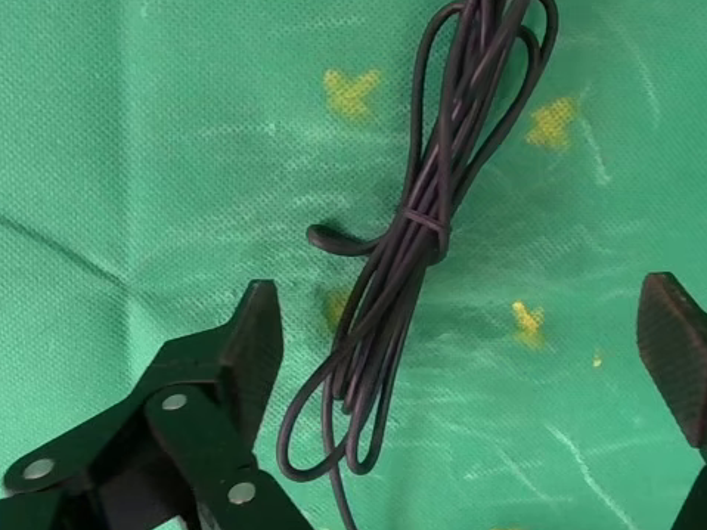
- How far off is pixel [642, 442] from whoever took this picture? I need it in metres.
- About 0.205 metres.
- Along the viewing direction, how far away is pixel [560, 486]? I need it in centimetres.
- Approximately 20.8 centimetres.
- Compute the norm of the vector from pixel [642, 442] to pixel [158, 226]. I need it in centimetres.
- Estimated: 16.6 centimetres.
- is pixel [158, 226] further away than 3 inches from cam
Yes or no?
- Yes.
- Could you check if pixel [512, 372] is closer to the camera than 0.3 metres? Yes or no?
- Yes.
